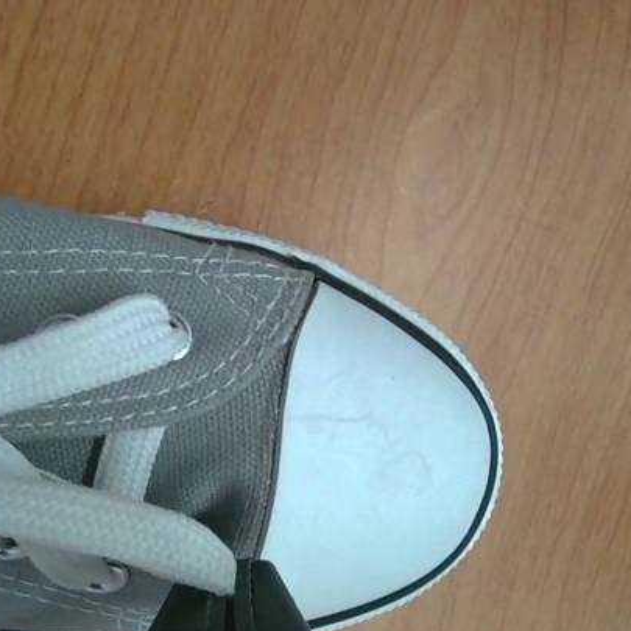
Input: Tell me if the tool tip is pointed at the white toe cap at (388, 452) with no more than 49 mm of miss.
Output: Yes.
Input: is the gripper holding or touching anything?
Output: The dark gripper tips at the bottom edge appear to be touching or pinching a white shoelace.
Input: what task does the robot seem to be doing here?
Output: It seems to be handling the lace of a sneaker.
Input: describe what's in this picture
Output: A close-up from above of a grey canvas sneaker with white laces and a white rubber toe, on a brown wood-grain surface.
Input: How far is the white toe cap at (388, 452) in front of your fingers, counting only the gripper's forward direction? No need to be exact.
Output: 22 mm.
